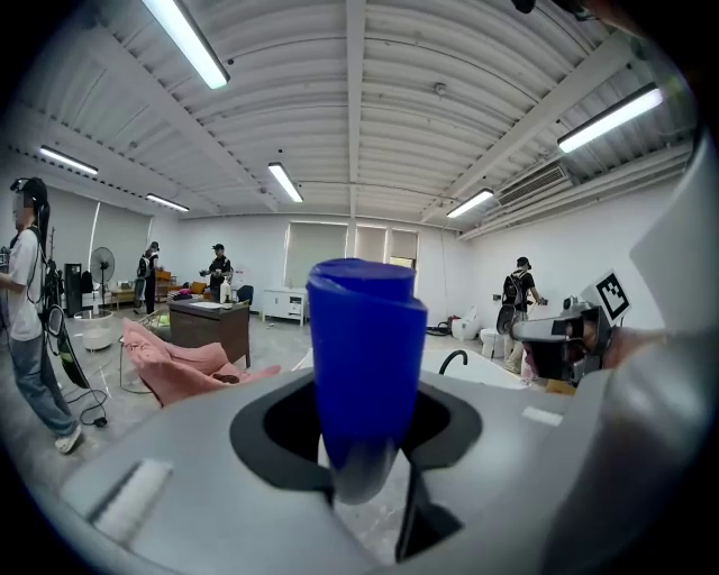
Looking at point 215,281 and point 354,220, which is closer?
point 215,281

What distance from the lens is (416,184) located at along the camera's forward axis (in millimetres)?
2754

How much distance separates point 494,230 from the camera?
345.7cm

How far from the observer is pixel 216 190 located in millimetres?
2808

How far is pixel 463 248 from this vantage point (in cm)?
443.2

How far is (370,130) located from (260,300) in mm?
4274

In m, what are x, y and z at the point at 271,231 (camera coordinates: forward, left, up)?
(4.089, 2.255, 1.410)

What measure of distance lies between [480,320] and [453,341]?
0.971 metres

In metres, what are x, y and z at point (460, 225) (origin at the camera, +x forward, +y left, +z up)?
(4.145, -2.880, 1.676)

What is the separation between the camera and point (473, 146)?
1532mm

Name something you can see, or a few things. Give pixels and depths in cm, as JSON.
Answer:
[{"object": "bottle", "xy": [363, 359], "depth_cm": 6.0}]

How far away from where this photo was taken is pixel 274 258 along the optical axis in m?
4.106

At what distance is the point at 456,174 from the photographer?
7.262ft

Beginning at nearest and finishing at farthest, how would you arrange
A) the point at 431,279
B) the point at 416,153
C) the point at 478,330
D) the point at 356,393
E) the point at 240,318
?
the point at 356,393, the point at 240,318, the point at 416,153, the point at 478,330, the point at 431,279

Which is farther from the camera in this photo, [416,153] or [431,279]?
[431,279]

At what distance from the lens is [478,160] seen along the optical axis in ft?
5.721

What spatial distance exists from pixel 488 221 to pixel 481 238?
812 mm

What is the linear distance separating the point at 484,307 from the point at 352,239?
3836 millimetres
